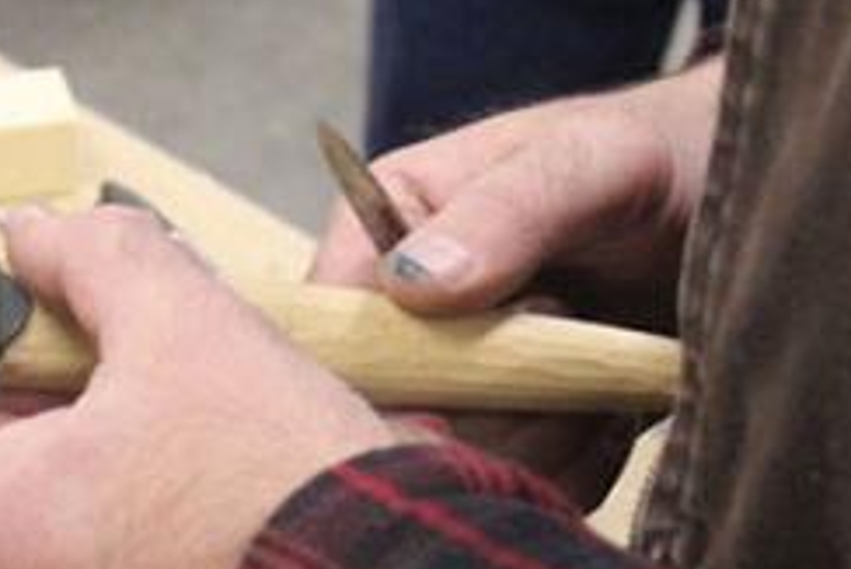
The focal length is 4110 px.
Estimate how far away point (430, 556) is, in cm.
89.3
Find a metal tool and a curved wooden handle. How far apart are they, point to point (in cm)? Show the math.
Metal tool: at (57, 357), depth ≈ 99.1 cm
Curved wooden handle: at (416, 354), depth ≈ 106.1 cm
Offset in the image plane ≈ 8.9 cm
Depth offset = 106.1 − 99.1 = 7.0 cm
Straight-line distance = √(offset in the image plane² + depth offset²) = √(8.9² + 7.0²) = 11.3 cm
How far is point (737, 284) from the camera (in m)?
0.995
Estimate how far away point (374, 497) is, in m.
0.905
